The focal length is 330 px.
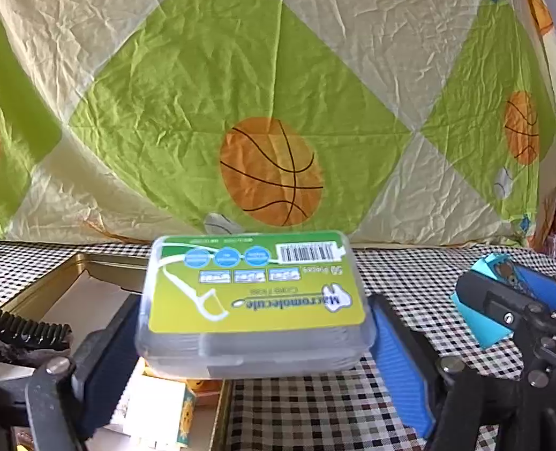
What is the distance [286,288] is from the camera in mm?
107

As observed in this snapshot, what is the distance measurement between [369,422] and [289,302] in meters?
0.17

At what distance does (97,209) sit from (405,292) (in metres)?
0.46

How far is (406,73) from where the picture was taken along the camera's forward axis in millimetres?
462

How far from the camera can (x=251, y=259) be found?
0.11 m

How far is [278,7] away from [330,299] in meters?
0.45

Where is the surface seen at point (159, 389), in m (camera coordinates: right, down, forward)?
(-0.065, 0.093, 0.159)

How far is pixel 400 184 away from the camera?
0.51 metres

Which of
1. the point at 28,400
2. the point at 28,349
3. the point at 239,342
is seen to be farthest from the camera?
the point at 28,349

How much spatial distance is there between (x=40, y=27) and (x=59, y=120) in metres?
0.16

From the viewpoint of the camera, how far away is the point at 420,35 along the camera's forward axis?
44.9 centimetres

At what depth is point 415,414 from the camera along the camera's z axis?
69mm

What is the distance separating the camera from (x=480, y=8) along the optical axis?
0.45 meters

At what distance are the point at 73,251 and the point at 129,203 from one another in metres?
0.13

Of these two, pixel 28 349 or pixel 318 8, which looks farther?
pixel 318 8

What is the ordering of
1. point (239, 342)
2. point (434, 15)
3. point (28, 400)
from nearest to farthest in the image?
point (28, 400)
point (239, 342)
point (434, 15)

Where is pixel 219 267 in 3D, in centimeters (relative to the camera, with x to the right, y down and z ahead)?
(-2.0, 1.4, 11.0)

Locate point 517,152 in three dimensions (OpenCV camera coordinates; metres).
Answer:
(0.505, -0.145, 0.539)

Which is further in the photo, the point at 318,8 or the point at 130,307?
the point at 318,8

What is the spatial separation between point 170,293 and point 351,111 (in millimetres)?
433

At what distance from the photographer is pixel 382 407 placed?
0.21 metres

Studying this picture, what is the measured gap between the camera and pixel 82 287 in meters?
0.31

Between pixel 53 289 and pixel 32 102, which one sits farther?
pixel 32 102
